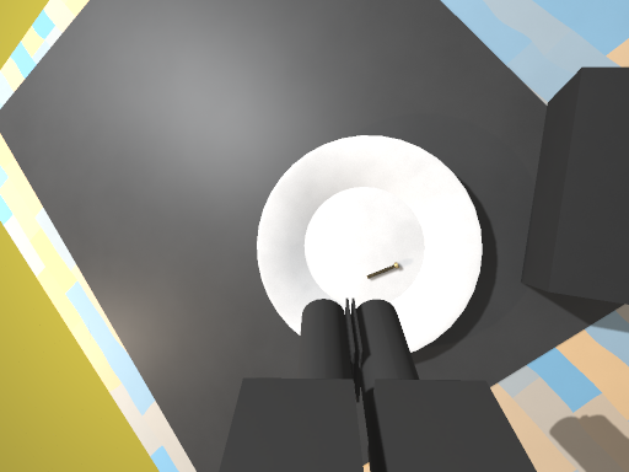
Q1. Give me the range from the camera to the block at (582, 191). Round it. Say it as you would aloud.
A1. Eighteen centimetres.

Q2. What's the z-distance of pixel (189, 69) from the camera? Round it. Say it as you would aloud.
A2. Thirty centimetres.

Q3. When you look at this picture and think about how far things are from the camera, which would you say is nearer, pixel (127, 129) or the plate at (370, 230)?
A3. The plate at (370, 230).

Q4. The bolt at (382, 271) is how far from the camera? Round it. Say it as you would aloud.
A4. Twenty-four centimetres.

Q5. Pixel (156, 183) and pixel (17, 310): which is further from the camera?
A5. Pixel (17, 310).

